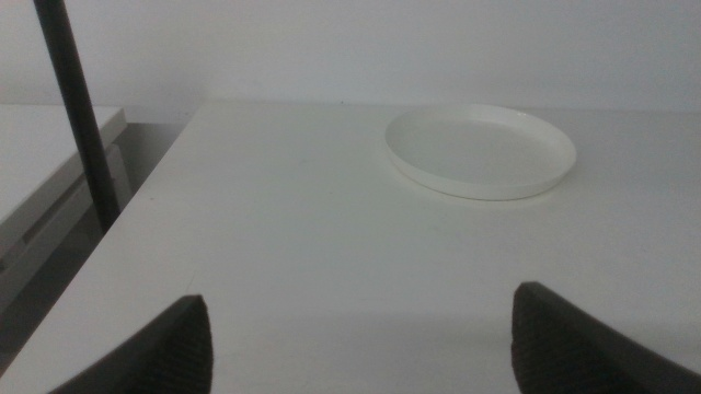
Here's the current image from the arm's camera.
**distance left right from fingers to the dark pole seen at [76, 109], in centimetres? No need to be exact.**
Left 22cm.

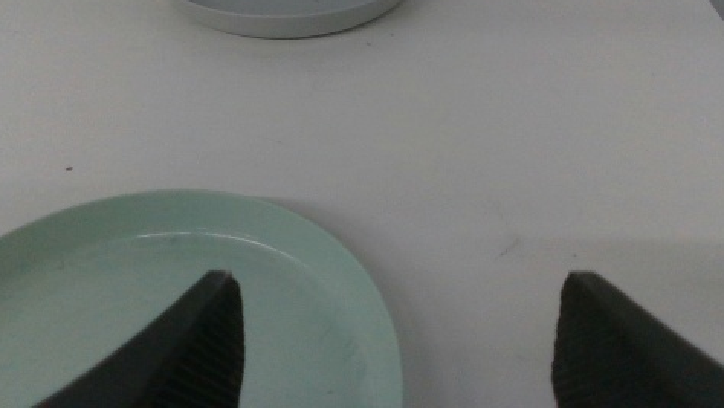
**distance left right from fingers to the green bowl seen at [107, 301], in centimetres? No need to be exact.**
Left 11cm.

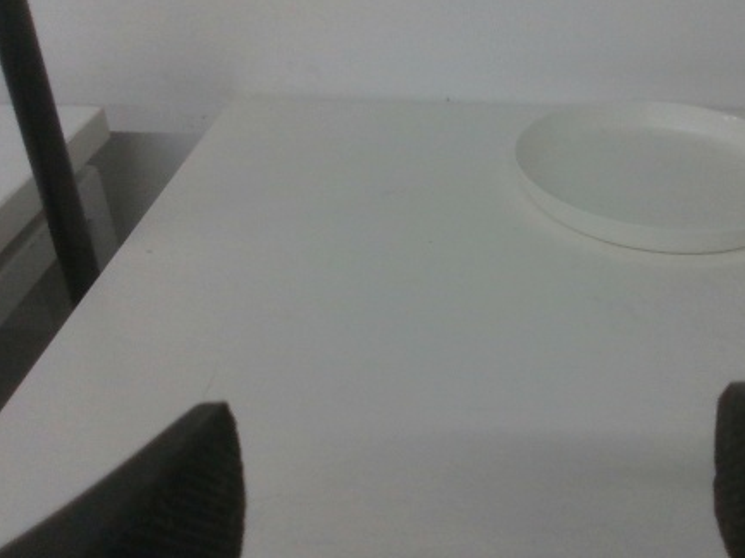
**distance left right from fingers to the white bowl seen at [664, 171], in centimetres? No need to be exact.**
Right 13cm.

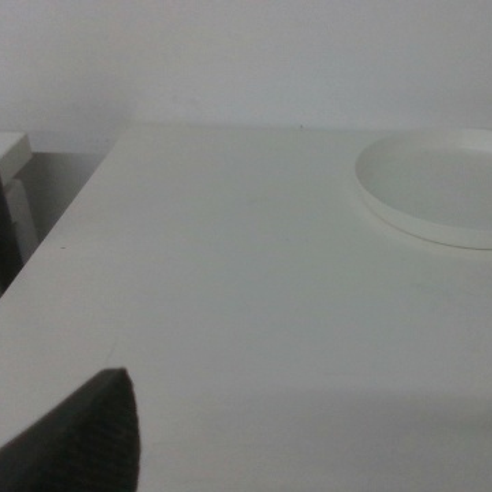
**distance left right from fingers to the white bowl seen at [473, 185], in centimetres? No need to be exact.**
Right 13cm.

